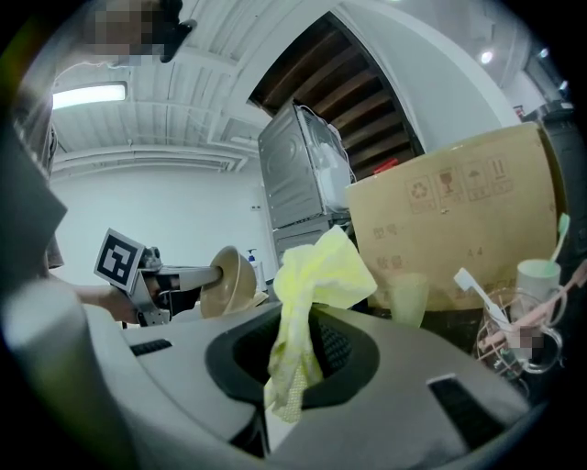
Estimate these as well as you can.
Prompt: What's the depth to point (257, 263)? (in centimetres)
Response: 60.3

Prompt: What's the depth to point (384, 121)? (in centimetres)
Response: 113.6

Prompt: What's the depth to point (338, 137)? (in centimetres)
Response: 101.7

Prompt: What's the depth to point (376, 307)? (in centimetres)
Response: 30.0

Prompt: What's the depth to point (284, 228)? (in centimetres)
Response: 90.9

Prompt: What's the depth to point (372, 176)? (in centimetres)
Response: 27.6

